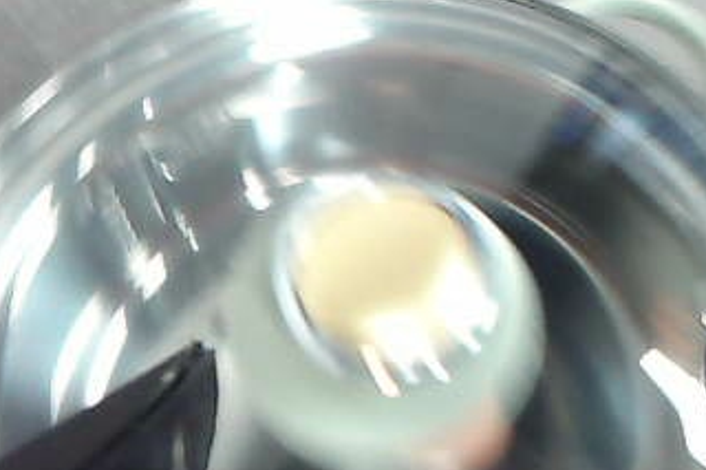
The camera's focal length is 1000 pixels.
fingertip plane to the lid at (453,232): 3.3in.
